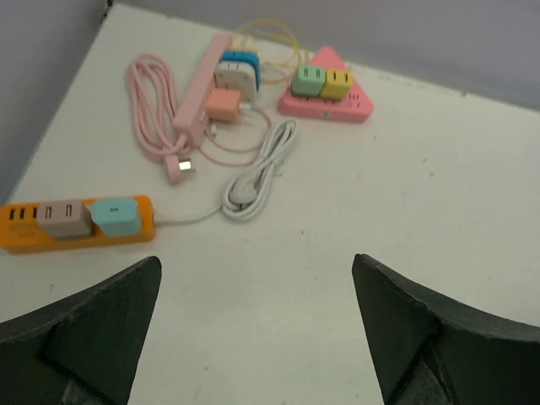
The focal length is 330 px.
If I crop a thin strip at a time from the right side, which of the socket strip near column 23, row 236 or the teal plug near column 310, row 78 stays in the picture longer?

the socket strip

Approaching the pink power strip near column 190, row 121 to sweep it apart from the socket strip near column 23, row 236: come at it from the right or left, in camera terms?

left

If the teal plug near column 310, row 78 and the pink power strip near column 190, row 121 were packed in a box in reverse order from how the photo shows them, which side would the teal plug near column 310, row 78 be on, right or left?

left

A gripper heading camera-left to come level with the white plug near column 233, row 75 halts here. Which error is this, stopped short or overshot?

stopped short

